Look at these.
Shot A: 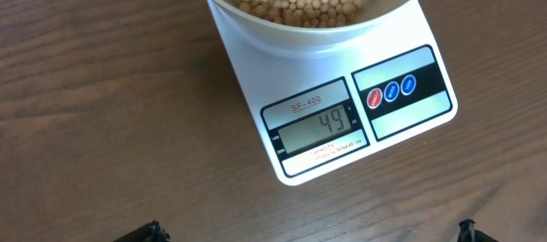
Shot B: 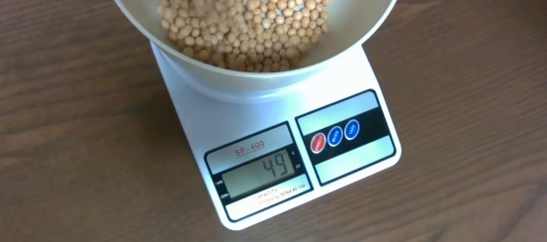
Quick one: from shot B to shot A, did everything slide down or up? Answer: up
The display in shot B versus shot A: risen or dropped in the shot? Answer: dropped
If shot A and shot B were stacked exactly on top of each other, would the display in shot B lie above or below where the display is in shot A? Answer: below
